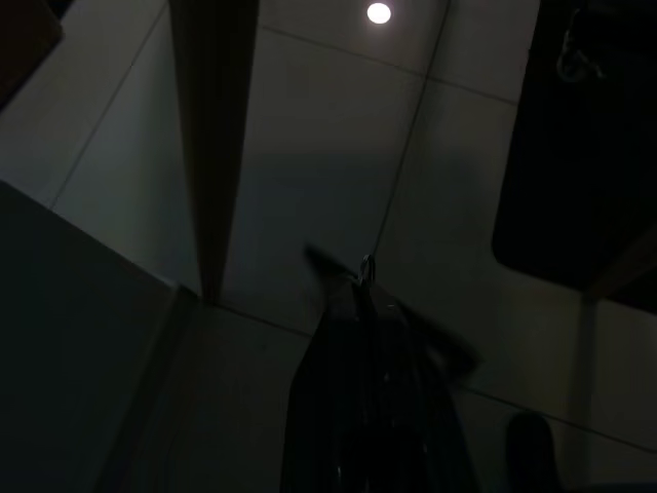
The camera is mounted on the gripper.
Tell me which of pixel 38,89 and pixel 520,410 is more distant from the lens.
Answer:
pixel 38,89
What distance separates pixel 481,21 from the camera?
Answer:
roughly 85 centimeters
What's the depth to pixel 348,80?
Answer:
roughly 80 centimeters
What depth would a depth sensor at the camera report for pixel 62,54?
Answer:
roughly 80 centimeters
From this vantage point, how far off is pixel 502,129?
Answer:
roughly 78 centimeters
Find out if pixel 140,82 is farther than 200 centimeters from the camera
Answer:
nope
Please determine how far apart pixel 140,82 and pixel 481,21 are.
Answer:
roughly 71 centimeters
